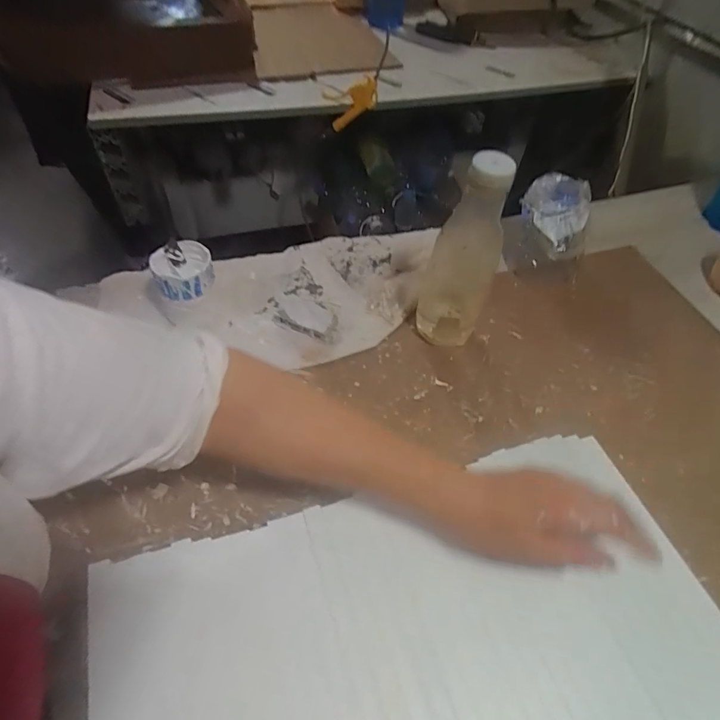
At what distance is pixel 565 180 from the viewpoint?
586mm

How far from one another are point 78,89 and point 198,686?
1337 mm

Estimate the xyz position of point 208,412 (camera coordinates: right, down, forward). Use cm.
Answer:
(-10.0, 3.5, 30.3)

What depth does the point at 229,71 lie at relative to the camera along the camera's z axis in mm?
1222

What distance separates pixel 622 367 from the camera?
1.832 feet

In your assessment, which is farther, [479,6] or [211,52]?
[479,6]

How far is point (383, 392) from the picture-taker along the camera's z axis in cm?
52.8

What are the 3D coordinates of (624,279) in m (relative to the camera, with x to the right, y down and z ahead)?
(0.381, -0.116, 0.661)

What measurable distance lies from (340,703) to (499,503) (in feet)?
0.606

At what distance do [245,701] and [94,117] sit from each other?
1.104 m

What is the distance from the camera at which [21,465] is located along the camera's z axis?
0.232 metres

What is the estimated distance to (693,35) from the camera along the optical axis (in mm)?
1002

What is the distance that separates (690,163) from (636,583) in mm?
1153

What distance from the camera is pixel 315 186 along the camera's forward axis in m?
1.496

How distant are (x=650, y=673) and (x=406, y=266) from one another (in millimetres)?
518

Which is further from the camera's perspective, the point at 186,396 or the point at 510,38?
the point at 510,38

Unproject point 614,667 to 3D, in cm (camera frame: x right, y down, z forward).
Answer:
(18.2, 22.0, 32.9)

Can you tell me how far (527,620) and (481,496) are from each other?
0.104 metres

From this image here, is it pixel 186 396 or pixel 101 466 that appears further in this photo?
pixel 186 396

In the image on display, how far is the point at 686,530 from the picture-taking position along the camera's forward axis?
45.3 cm

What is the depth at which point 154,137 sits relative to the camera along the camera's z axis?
1328 mm

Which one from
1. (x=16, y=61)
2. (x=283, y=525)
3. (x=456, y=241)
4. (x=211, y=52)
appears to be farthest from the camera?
(x=211, y=52)

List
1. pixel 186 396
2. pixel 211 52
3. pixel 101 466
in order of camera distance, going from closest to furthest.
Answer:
pixel 101 466 < pixel 186 396 < pixel 211 52
